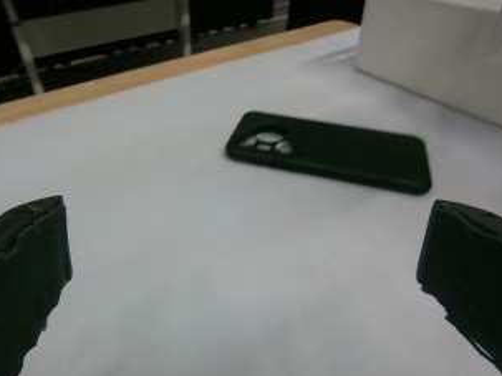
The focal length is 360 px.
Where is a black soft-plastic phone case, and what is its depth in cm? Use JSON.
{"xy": [371, 158], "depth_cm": 29.3}
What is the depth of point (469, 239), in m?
0.07
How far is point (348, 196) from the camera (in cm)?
27.4
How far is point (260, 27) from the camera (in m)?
2.49
